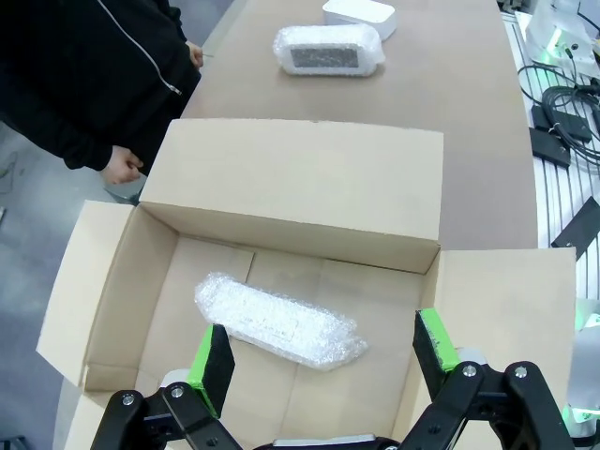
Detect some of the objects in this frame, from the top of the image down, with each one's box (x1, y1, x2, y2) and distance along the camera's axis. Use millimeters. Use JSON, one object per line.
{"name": "bubble wrapped package", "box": [274, 23, 385, 77], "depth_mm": 471}
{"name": "black plastic part", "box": [532, 105, 592, 142], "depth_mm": 535}
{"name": "open cardboard box", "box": [38, 119, 575, 450], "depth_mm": 318}
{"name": "black plastic part", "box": [530, 128, 571, 169], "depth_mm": 540}
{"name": "black plastic part", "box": [551, 197, 600, 260], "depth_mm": 465}
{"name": "bubble wrapped package", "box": [195, 273, 368, 370], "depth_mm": 307}

